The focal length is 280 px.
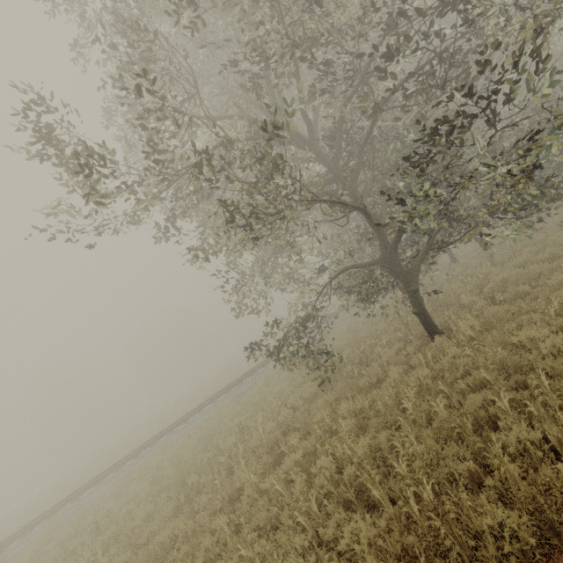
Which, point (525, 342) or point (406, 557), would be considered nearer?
point (406, 557)

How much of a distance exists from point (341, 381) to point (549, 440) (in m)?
6.50

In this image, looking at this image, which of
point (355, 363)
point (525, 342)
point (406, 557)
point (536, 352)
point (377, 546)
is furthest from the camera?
point (355, 363)

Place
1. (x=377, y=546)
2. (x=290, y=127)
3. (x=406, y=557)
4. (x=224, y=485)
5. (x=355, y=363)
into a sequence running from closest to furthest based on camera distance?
(x=406, y=557), (x=377, y=546), (x=290, y=127), (x=224, y=485), (x=355, y=363)

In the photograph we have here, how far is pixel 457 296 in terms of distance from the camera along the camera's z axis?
461 inches

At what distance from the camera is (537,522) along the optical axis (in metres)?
3.13

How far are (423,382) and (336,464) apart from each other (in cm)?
283

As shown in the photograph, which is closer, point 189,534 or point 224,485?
point 189,534

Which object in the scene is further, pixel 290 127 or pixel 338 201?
pixel 338 201

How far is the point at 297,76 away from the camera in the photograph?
26.8 ft

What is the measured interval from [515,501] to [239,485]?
6198 millimetres

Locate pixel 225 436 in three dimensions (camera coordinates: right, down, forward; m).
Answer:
(-2.21, 6.15, 11.15)

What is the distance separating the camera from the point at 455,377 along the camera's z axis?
691 cm

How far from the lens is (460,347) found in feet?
24.8

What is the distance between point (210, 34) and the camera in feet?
33.9

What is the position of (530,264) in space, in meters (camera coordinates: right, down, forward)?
(8.96, -0.62, 10.15)

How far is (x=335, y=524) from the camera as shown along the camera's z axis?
454cm

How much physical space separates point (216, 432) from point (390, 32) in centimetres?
1622

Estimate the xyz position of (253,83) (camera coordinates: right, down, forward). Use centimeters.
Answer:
(-73, -519, 737)

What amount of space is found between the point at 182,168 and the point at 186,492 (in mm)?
9928

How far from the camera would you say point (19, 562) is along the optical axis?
38.6ft
